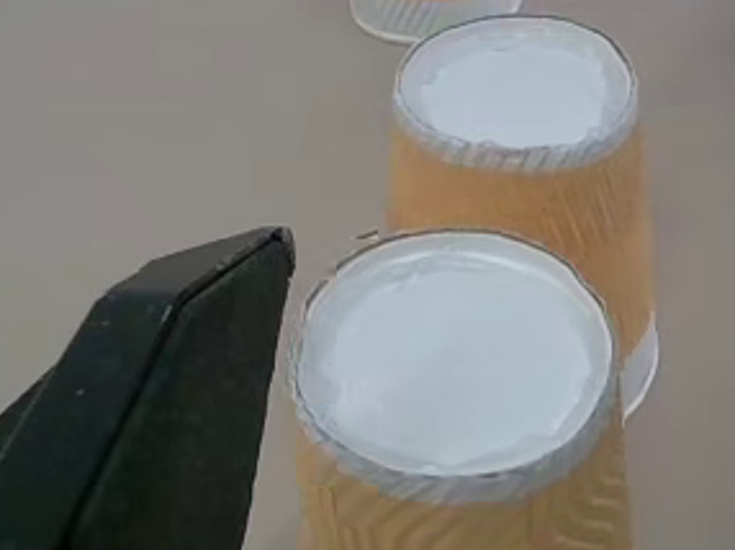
Q1. Let me know the depth of the surface at (x=340, y=75). (in centimeters)
A1. 36.2

Q2. For this image, determine the depth of the surface at (x=615, y=451). (in centimeters)
A2. 16.0

Q3. What's the camera's distance to the surface at (x=589, y=363) in centimeters?
A3. 15.4

Q4. what is distance of the surface at (x=589, y=358) to the camera
(in centimeters)
A4. 15.5

